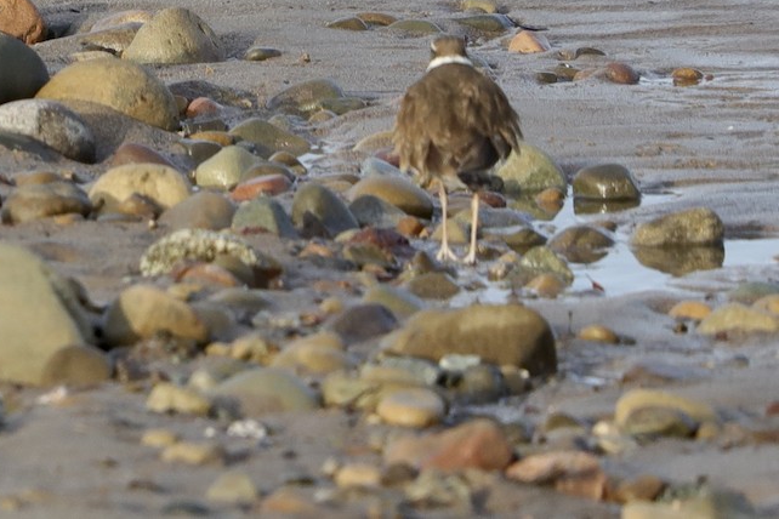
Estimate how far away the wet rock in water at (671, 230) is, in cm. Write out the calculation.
Endpoints: (632, 232), (724, 230)
Real span ≈ 28.3 cm
Span in pixels = √((724 - 632)² + (232 - 230)²) = 92 px
Focal length ≈ 4120 px
Depth = focal length × real span / span in pixels = 4120 × 28.3 / 92 = 1267.3 cm
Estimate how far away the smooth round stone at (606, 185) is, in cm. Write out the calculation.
Endpoints: (571, 184), (637, 184)
Real span ≈ 21.5 cm
Span in pixels = 637 - 571 = 66 px
Depth = focal length × real span / span in pixels = 4120 × 21.5 / 66 = 1342.1 cm
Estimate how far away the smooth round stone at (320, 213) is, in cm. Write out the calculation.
Endpoints: (291, 220), (357, 220)
Real span ≈ 20.2 cm
Span in pixels = 357 - 291 = 66 px
Depth = focal length × real span / span in pixels = 4120 × 20.2 / 66 = 1261.0 cm
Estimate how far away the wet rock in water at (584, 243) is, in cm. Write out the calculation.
Endpoints: (547, 243), (614, 243)
Real span ≈ 20.8 cm
Span in pixels = 614 - 547 = 67 px
Depth = focal length × real span / span in pixels = 4120 × 20.8 / 67 = 1279.0 cm
